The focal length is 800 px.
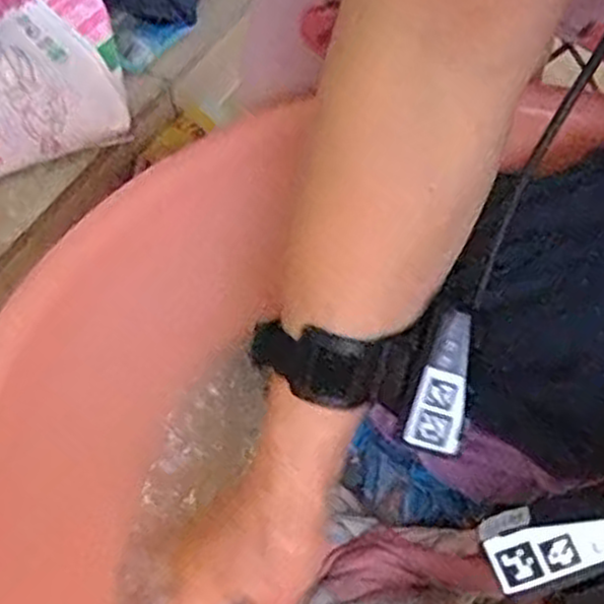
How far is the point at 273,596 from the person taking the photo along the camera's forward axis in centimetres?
38.7

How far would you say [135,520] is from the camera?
0.475 meters

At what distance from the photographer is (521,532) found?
30.6 cm

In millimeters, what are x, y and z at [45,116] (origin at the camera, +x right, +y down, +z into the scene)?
(-181, -127, 576)

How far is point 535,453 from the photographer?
16.34 inches

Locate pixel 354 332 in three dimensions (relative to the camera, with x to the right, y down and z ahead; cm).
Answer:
(2.4, 1.5, 36.2)

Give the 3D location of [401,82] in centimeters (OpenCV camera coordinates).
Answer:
(3.8, -8.3, 32.2)

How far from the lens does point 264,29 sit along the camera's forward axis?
0.452 m

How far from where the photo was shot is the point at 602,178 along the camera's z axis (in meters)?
0.425

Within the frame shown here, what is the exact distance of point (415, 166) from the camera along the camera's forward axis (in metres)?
0.335

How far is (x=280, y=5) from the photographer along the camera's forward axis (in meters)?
0.448

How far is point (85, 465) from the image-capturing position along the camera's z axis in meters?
0.447
